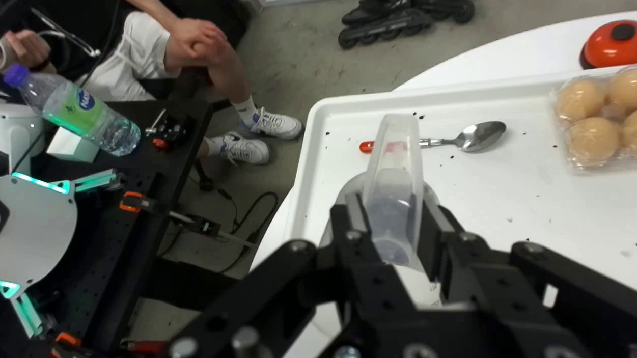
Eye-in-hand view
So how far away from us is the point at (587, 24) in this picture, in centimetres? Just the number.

51.1

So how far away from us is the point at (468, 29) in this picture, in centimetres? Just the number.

152.7

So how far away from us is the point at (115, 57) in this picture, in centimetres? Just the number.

116.9

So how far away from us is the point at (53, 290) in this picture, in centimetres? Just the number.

54.7

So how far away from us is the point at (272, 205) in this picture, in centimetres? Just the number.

154.0

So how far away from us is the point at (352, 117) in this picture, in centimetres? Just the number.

59.2

